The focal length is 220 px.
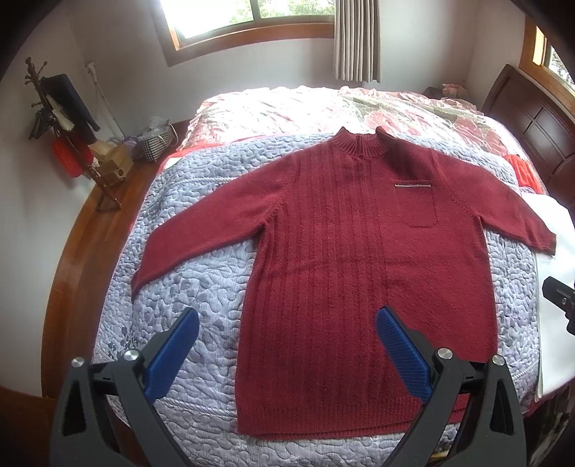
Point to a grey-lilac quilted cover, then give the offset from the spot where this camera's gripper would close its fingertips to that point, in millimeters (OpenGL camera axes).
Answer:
[201, 273], offset (-150, -16, -236)

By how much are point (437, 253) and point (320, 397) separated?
0.32m

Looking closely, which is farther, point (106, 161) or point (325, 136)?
point (106, 161)

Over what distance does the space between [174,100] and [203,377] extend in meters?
2.20

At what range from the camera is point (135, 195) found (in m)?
1.60

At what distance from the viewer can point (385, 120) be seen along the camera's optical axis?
885 mm

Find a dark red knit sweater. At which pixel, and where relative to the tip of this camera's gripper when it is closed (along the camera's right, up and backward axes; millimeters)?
(352,273), offset (107, -12, -212)

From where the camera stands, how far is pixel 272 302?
0.33 meters

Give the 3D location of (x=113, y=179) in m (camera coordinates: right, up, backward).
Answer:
(-1.770, 0.665, -1.648)

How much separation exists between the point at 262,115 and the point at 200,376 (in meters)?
1.13

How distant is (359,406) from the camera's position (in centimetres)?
25.0

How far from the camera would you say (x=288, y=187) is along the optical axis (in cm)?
44.4

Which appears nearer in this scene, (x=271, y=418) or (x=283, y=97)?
(x=271, y=418)

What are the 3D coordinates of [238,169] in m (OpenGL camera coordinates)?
(-0.116, 0.181, -0.500)

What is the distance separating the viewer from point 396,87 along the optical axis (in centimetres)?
132.8

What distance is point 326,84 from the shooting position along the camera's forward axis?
143.7cm

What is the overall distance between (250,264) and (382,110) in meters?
1.09

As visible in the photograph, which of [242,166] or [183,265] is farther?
[242,166]

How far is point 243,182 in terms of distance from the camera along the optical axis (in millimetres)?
467

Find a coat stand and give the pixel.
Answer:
(37,88)
